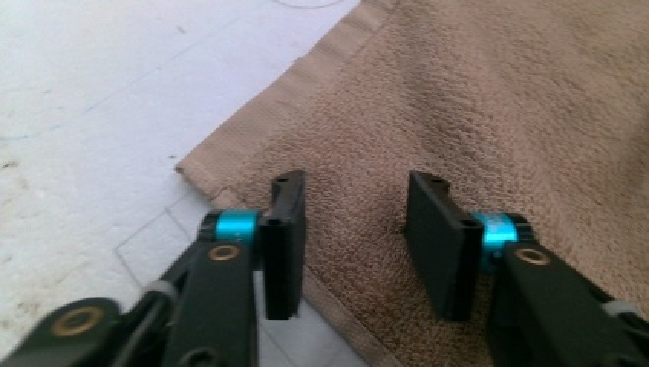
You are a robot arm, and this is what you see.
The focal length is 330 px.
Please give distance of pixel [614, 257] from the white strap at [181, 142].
No white strap in view, so I can't say.

